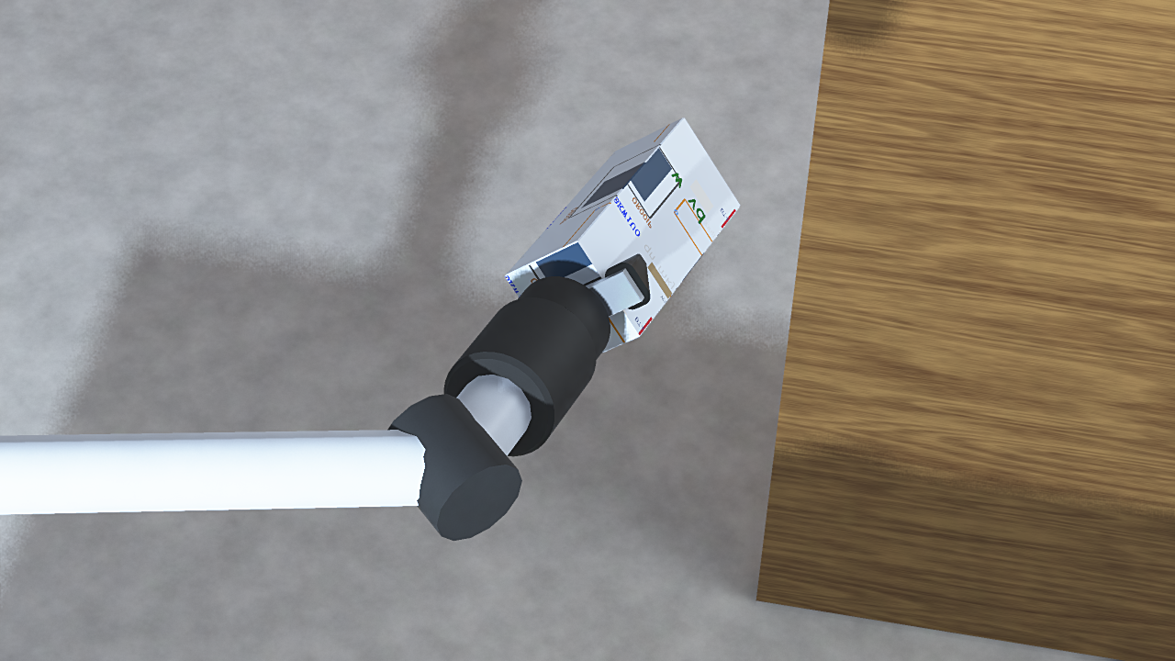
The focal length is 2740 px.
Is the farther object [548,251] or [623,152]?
[623,152]

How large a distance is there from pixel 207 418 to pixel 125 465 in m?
1.788

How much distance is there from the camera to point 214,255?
135.24 inches

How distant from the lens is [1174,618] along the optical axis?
298.5 centimetres

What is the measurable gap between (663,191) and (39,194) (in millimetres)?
1875

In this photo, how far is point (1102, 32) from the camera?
239.6 centimetres

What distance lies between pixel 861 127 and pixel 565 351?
0.975m

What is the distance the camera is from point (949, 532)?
2.946 meters

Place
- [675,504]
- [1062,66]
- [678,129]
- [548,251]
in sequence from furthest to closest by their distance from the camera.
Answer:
[675,504] > [1062,66] > [678,129] > [548,251]

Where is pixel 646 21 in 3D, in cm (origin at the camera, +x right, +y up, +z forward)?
(8.1, 42.2, 374.6)

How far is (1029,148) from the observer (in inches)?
98.93

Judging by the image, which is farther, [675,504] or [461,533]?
[675,504]

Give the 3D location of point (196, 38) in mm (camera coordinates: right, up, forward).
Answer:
(-527, 395, 3700)

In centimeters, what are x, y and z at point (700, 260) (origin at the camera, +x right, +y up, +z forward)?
(14.3, 8.8, 345.2)

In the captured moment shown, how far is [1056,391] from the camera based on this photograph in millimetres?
2750

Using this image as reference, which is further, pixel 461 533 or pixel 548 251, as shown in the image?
pixel 548 251

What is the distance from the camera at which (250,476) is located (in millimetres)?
1498

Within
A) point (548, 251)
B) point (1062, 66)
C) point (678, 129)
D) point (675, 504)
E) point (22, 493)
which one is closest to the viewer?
point (22, 493)

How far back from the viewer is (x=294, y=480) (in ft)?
4.933

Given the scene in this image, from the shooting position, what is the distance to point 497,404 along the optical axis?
5.146 feet

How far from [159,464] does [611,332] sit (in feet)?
1.120

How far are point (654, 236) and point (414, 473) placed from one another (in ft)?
1.013

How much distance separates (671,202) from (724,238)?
5.571 ft
